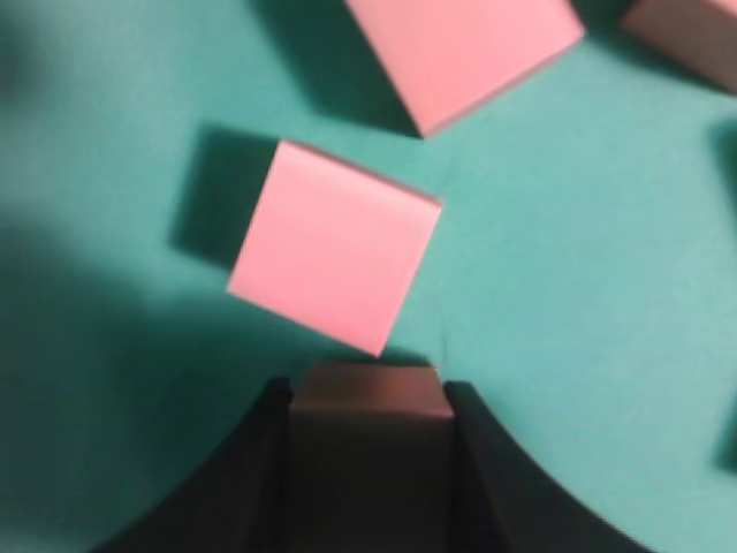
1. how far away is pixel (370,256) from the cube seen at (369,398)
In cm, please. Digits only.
2.7
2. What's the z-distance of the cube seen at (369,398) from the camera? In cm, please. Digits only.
10.5
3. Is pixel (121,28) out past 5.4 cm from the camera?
yes
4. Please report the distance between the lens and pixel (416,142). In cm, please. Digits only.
12.6
